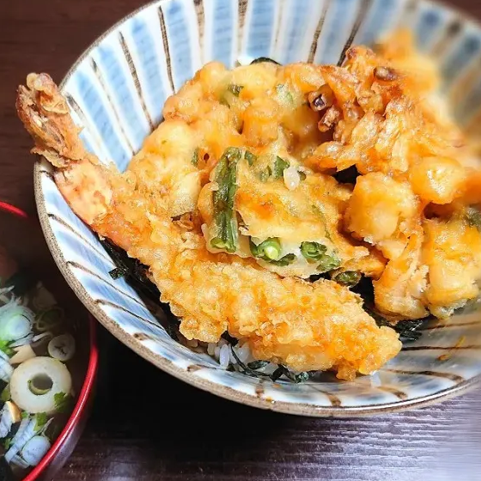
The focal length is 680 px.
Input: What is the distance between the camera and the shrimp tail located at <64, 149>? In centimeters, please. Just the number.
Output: 21.6
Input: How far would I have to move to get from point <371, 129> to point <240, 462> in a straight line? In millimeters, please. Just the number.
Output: 122
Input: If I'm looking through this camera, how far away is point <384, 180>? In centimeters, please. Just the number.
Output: 21.0
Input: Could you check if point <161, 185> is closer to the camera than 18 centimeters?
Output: nope
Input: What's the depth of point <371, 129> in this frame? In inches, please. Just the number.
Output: 8.4
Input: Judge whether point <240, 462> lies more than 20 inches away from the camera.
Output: nope
